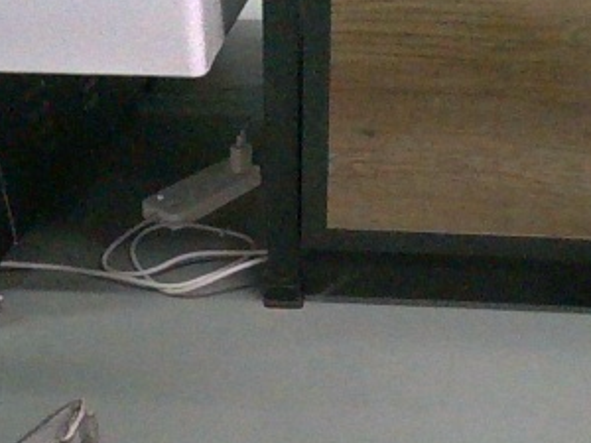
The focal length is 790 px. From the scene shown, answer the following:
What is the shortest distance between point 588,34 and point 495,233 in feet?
0.82

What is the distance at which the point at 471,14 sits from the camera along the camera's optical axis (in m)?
0.81

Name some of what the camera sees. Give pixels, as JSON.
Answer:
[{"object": "power strip", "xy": [199, 195]}]

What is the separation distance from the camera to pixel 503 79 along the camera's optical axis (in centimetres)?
84.4

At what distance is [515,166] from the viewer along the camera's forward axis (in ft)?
2.92

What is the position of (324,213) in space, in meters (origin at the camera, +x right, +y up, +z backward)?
(0.035, 0.009, -0.945)

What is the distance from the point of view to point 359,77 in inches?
33.83

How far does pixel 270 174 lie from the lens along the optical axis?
0.92 meters

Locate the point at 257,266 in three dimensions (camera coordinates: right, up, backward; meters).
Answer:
(-0.052, -0.064, -1.094)

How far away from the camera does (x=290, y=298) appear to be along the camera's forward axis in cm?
100.9

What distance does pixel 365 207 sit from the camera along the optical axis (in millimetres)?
935

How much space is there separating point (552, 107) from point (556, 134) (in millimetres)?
33

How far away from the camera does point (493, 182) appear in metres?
0.90
